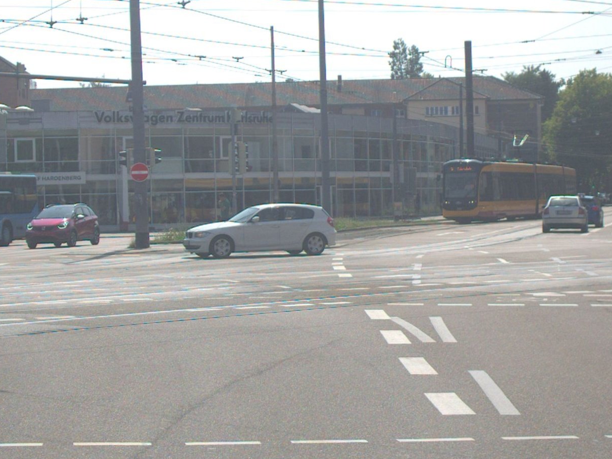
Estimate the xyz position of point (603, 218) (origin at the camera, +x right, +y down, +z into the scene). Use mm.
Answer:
(13035, -491, 76354)

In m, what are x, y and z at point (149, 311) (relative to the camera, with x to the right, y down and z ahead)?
(-2.10, 1.10, 23.15)

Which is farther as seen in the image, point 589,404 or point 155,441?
point 589,404

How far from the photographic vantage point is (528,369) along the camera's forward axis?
1604 cm

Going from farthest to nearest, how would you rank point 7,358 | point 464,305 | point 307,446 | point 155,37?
1. point 155,37
2. point 464,305
3. point 7,358
4. point 307,446

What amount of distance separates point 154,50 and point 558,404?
4292cm

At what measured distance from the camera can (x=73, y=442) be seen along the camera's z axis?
11.3 metres

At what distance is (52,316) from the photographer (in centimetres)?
2245

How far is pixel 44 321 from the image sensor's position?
70.5 ft

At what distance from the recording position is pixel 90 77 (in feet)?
183

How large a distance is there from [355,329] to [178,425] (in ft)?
26.1

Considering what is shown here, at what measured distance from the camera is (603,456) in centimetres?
1078

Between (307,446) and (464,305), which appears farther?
(464,305)

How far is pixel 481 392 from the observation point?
14.4m

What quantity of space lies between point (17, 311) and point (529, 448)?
45.7ft

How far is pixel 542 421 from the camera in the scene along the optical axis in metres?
12.4

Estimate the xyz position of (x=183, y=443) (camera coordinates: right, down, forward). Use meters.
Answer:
(-0.79, 1.37, 11.17)

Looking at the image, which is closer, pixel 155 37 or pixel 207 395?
pixel 207 395

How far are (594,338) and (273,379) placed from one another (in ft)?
16.3

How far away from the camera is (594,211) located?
68.1 metres

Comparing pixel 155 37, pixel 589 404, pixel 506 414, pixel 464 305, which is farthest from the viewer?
pixel 155 37

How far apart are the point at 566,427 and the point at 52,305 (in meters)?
13.8

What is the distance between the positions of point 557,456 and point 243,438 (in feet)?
6.93
